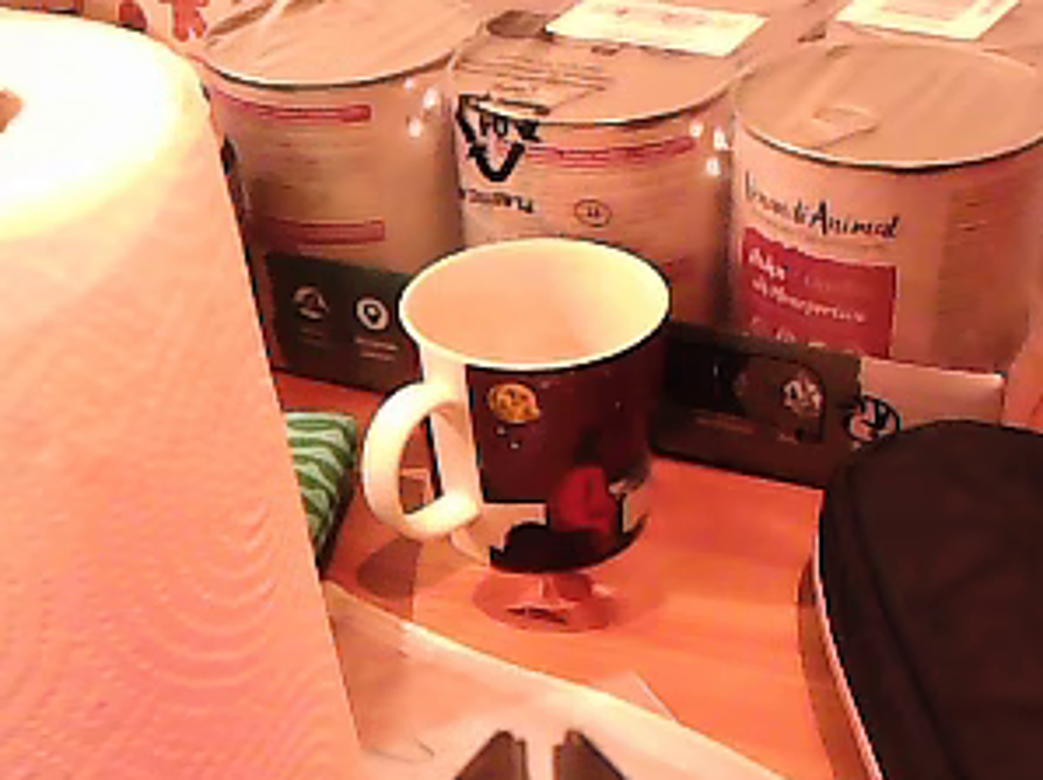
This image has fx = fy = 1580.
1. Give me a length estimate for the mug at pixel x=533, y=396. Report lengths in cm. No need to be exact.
Looks like 11 cm.
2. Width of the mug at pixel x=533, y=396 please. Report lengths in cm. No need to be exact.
The mug at pixel x=533, y=396: about 8 cm.
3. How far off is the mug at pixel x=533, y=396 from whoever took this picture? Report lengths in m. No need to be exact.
Looks like 0.46 m.
